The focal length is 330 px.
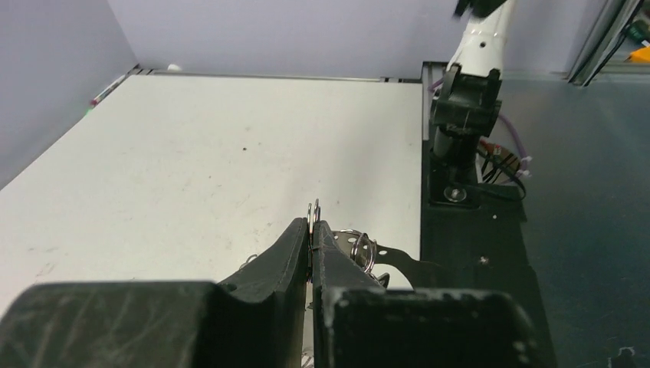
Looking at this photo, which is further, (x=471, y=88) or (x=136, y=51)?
(x=136, y=51)

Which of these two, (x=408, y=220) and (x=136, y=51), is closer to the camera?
(x=408, y=220)

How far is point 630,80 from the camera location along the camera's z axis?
64.4cm

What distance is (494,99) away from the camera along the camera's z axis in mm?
401

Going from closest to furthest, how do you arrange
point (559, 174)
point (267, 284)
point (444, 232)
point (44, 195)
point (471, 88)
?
point (267, 284) < point (471, 88) < point (444, 232) < point (559, 174) < point (44, 195)

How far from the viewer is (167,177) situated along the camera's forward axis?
0.557 metres

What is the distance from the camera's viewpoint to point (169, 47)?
832mm

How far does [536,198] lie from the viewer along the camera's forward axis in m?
0.464

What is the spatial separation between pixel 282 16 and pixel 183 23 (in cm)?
24.9

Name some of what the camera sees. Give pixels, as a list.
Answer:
- thin silvery split ring [316,211]

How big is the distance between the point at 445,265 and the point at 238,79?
604 millimetres

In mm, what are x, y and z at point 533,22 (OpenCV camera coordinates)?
(401, -316, 625)

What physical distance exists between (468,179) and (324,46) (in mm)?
454

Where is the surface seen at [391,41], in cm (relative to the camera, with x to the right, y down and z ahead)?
(14.7, -31.7, 71.2)

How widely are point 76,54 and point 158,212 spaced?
48.7 centimetres

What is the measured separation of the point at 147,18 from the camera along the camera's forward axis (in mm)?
787

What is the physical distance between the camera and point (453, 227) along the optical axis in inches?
17.38

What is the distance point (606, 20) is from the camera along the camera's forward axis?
0.569 metres
